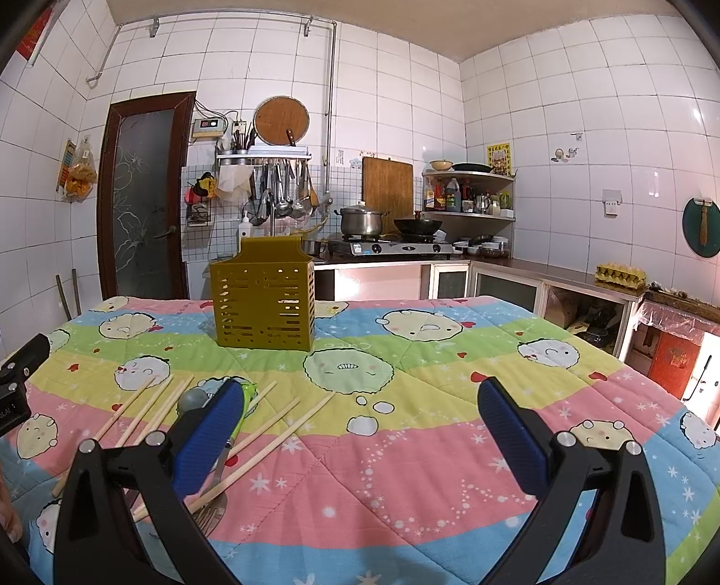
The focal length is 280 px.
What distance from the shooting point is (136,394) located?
0.24m

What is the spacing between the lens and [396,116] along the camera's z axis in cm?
189.7

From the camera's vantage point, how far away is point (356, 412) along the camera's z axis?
0.26 meters

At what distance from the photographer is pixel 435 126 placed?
207.2cm

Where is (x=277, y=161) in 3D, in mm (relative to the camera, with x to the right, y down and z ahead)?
(-509, -813, 1570)

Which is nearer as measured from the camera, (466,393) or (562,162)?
(466,393)

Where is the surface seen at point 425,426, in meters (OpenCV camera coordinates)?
(0.060, 0.124, 0.237)

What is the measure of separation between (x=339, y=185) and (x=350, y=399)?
69.10 inches

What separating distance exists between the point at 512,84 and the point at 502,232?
4.327ft

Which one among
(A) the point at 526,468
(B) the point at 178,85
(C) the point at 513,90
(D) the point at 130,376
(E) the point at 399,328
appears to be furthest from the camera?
(C) the point at 513,90

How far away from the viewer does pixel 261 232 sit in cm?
163.3

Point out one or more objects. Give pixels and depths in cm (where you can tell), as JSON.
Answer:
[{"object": "metal fork", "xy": [211, 513], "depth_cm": 12.7}, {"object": "green-handled utensil", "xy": [245, 394]}, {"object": "table", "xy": [404, 454], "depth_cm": 20.3}, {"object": "mustard-yellow slotted utensil holder", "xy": [265, 302], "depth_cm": 39.1}, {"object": "pot", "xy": [362, 222], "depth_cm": 153.4}]

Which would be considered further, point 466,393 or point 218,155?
point 218,155

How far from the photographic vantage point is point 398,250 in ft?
5.04

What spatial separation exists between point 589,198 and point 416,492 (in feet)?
6.64

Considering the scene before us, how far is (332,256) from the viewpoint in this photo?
1.57m

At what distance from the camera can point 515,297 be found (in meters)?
1.43

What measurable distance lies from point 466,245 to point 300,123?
5.041ft
